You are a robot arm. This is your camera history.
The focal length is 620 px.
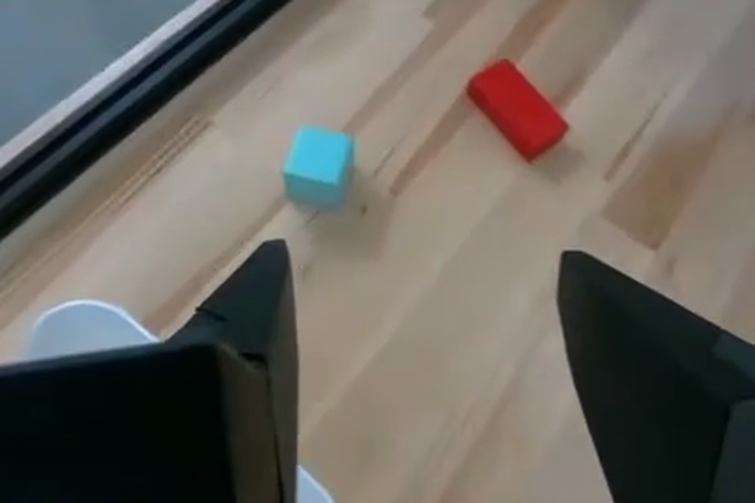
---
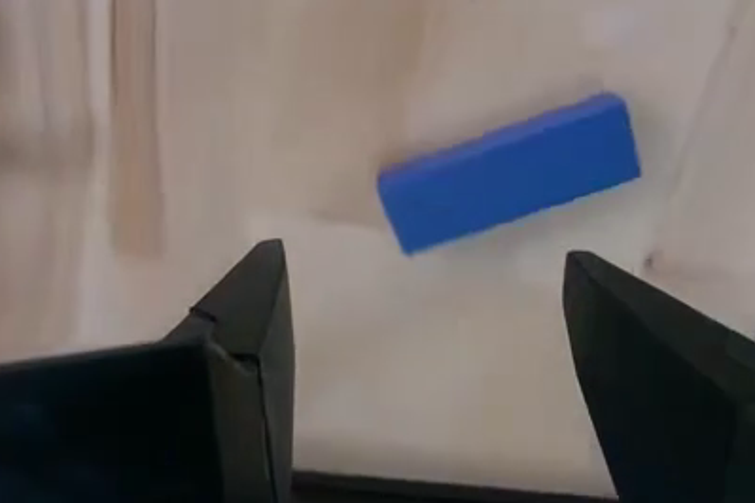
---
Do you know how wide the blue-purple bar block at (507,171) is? approx. 1.1 inches
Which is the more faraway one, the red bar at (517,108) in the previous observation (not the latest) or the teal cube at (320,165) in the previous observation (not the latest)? the red bar
